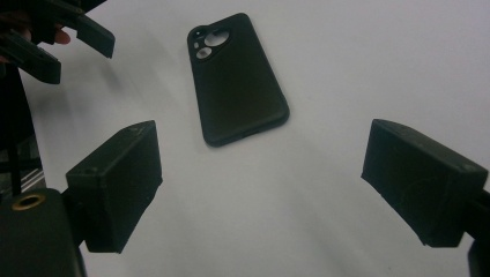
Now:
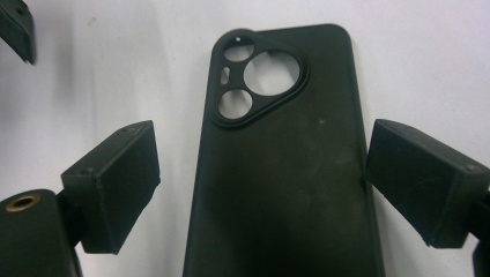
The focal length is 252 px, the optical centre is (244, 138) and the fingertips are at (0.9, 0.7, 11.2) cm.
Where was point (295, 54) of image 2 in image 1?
[226, 29]
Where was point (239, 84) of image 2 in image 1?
[203, 46]
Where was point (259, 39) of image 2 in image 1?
[208, 28]
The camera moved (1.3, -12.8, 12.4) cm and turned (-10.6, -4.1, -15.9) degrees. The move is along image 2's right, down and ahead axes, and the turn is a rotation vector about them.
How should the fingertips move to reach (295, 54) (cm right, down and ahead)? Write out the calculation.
In image 1: (226, 29)
Lens distortion: small
Corrected for the turn = (226, 29) rotated by (10.6, 4.1, 15.9) degrees = (284, -30)
Shift in y = -30 - 54 = -84 px
Pixels from centre = -30 - 138 = -168 px
Depth = (focal length * move down - pixels from centre * move ahead) / shift = (252 * (-12.8) - (-168) * 12.4) / (-84) = (-3225.6 - (-2083.2)) / (-84) = -1142.4 / (-84) = 13.6 cm
Right of the camera = (x - centre x) * depth / focal length = (295 - 244) * 13.6 / 252 = 2.8 cm
Down from the camera = (y - centre y) * depth / focal length = (54 - 138) * 13.6 / 252 = -4.5 cm
From the fingertips = (right, down, depth) - fingertips = (2.8, -4.5, 13.6) - (0.9, 0.7, 11.2) = (1.9, -5.2, 2.4) cm
Would the fingertips close on that exact spot? no
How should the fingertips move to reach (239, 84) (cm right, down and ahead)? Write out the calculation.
In image 1: (203, 46)
Lens distortion: small
Corrected for the turn = (203, 46) rotated by (10.6, 4.1, 15.9) degrees = (254, -16)
Shift in y = -16 - 84 = -100 px
Pixels from centre = -16 - 138 = -154 px
Depth = (focal length * move down - pixels from centre * move ahead) / shift = (252 * (-12.8) - (-154) * 12.4) / (-100) = (-3225.6 - (-1909.6)) / (-100) = -1316 / (-100) = 13.2 cm
Right of the camera = (x - centre x) * depth / focal length = (239 - 244) * 13.2 / 252 = -0.3 cm
Down from the camera = (y - centre y) * depth / focal length = (84 - 138) * 13.2 / 252 = -2.8 cm
From the fingertips = (right, down, depth) - fingertips = (-0.3, -2.8, 13.2) - (0.9, 0.7, 11.2) = (-1.2, -3.5, 2.0) cm
Would the fingertips close on that exact spot? no
